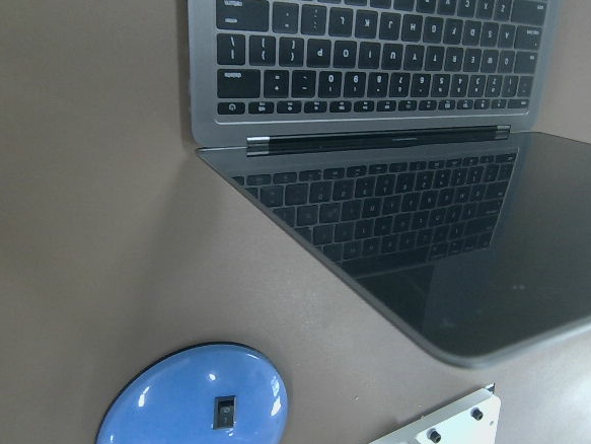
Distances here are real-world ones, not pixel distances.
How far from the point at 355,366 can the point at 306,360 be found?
54 millimetres

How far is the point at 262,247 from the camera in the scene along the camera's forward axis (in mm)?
325

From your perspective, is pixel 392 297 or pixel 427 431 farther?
pixel 427 431

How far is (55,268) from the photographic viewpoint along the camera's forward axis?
264mm

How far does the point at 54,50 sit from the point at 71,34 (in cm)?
1.1

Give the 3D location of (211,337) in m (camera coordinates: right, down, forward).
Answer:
(-0.058, 0.080, 0.328)

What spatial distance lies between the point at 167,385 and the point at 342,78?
0.23 metres

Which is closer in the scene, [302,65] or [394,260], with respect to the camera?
[394,260]

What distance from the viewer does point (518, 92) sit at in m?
0.39

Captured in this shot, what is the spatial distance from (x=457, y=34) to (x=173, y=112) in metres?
0.21

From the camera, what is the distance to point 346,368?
40.3cm

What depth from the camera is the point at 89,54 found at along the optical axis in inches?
9.42

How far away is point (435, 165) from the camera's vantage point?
282 mm

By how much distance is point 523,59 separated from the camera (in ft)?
1.23

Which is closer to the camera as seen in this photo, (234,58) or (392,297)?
(392,297)

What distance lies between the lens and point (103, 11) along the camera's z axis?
236 mm

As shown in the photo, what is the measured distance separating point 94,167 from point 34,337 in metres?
0.10

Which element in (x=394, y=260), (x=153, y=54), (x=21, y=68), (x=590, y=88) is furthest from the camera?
(x=590, y=88)

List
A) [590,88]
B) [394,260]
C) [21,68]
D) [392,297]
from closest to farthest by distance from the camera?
[392,297] → [394,260] → [21,68] → [590,88]

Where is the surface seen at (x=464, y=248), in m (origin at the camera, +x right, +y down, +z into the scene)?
(0.060, 0.010, 0.169)

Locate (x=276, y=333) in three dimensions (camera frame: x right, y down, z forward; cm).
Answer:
(-1.4, 8.3, 35.5)

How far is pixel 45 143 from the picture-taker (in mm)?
242

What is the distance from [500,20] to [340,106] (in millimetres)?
150
